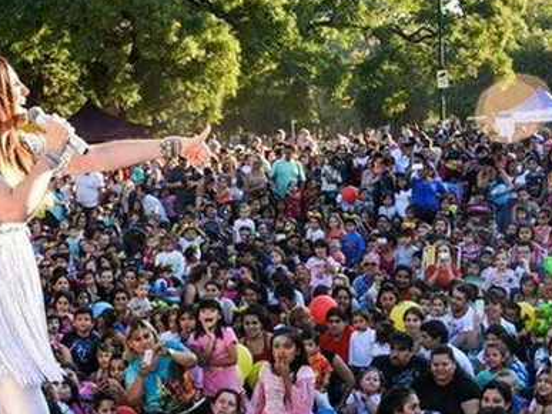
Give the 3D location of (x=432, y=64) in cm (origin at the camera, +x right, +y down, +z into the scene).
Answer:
(370, -336, 2659)

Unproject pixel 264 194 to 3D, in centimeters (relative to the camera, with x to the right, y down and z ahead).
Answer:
(-14, -15, 1398)

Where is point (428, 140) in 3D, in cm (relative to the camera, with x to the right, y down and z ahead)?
(217, -94, 1601)

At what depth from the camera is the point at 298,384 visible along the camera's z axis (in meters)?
6.19

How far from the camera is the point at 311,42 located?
25.8 m

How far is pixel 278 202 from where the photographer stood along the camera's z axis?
14070 mm

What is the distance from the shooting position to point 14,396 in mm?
2978

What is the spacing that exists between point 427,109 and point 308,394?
117 feet

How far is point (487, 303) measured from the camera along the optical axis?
770 cm

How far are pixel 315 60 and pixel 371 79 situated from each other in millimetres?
1508

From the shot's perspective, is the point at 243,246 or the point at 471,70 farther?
the point at 471,70

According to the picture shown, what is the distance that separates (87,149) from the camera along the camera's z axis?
299 cm

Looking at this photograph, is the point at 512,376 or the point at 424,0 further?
the point at 424,0

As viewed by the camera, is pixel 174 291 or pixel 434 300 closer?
pixel 434 300

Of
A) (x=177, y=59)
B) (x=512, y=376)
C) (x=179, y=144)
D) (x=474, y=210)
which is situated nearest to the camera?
(x=179, y=144)

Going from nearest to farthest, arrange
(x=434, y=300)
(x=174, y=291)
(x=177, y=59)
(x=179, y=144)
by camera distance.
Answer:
(x=179, y=144) → (x=434, y=300) → (x=174, y=291) → (x=177, y=59)

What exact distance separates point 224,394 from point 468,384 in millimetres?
1348

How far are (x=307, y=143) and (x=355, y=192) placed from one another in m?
3.66

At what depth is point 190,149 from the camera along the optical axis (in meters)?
3.12

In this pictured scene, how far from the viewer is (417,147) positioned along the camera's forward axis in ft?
51.0

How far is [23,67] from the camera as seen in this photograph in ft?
87.0

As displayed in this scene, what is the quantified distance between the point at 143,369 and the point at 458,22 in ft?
66.0

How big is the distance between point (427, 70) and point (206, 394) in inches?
845
